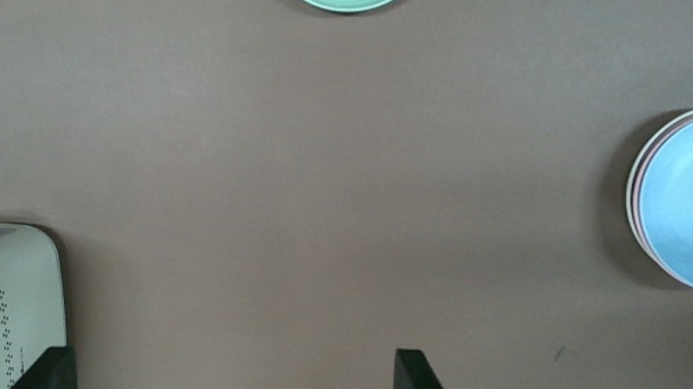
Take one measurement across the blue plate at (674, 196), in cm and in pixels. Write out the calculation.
True span: about 15.6 cm
Edge pixels: (674, 134), (674, 275)
Apparent span = 275 - 134 = 141 px
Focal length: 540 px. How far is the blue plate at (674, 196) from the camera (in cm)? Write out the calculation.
Distance = focal length * true span / apparent span = 540 * 15.6 / 141 = 59.7 cm
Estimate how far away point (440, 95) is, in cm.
61.8
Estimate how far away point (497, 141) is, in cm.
61.9
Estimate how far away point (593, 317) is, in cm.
63.3
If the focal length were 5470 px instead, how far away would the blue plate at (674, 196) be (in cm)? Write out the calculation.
Distance = focal length * true span / apparent span = 5470 * 15.6 / 141 = 605.2 cm
